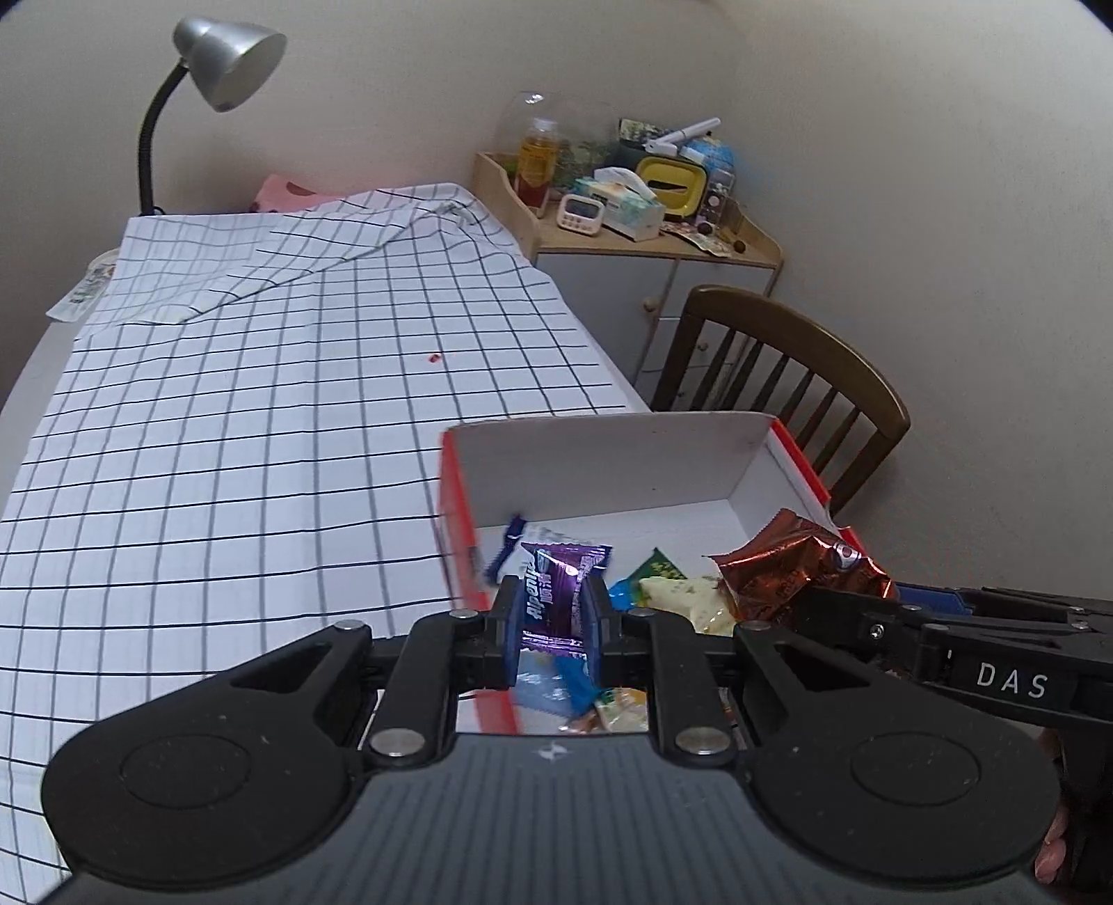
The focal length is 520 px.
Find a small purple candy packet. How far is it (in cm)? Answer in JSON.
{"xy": [558, 570], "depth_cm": 15.7}
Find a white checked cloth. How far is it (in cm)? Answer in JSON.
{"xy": [226, 485], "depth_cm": 39.4}
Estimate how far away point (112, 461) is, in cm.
37.5
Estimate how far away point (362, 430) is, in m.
0.474
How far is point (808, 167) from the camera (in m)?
0.894
